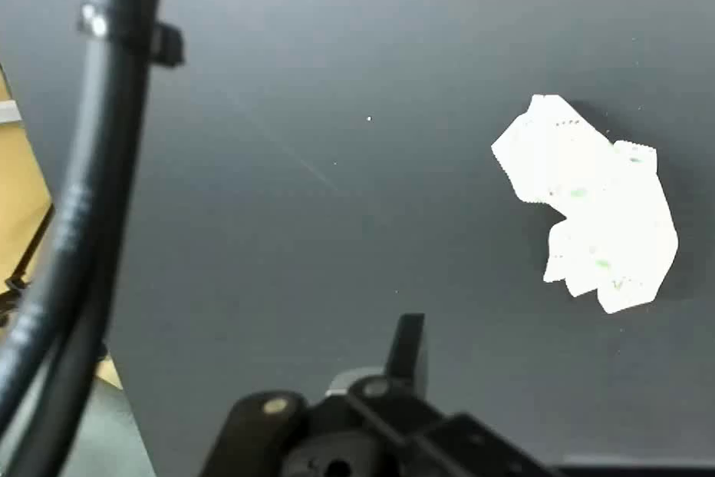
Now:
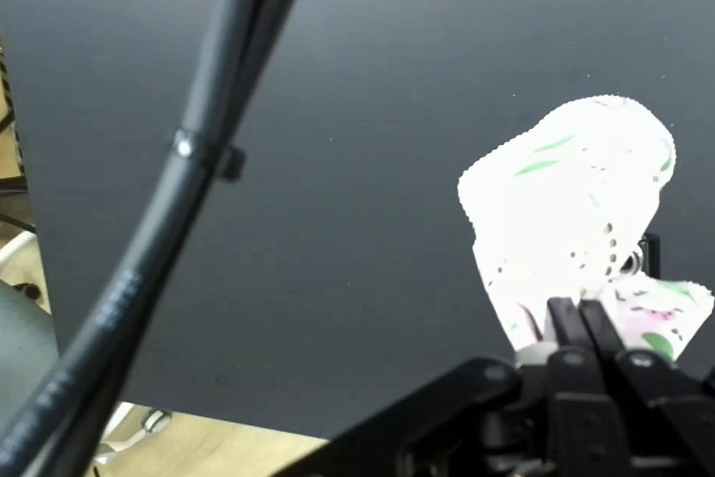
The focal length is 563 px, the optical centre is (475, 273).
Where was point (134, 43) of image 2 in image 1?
[189, 213]
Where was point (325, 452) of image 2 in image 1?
on the gripper
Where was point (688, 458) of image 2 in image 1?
on the gripper
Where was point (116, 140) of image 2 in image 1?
[184, 299]
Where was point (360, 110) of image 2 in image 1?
[423, 263]
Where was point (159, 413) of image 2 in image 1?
hidden
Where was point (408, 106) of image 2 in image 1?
[472, 257]
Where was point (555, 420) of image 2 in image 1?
on the gripper
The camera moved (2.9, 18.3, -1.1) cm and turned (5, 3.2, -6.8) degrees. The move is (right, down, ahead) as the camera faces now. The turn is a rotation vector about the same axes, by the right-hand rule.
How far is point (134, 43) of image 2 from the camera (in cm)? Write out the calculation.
In image 1: (189, 213)
Lens distortion: small
Corrected for the turn = (189, 213) rotated by (-5, -3.2, 6.8) degrees = (157, 225)
Shift in y = 225 − 43 = 182 px
Pixels from centre = 225 − 273 = -48 px
Depth = (focal length × move down − pixels from centre × move ahead) ÷ shift = (563 × 18.3 − (-48) × (-1.1)) ÷ 182 = (10302.9 − 52.8) ÷ 182 = 10250.1 ÷ 182 = 56.3 cm
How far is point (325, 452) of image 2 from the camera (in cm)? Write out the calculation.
In image 1: it moves with the camera, so can't triangulate
Depth ≈ 9.5 cm
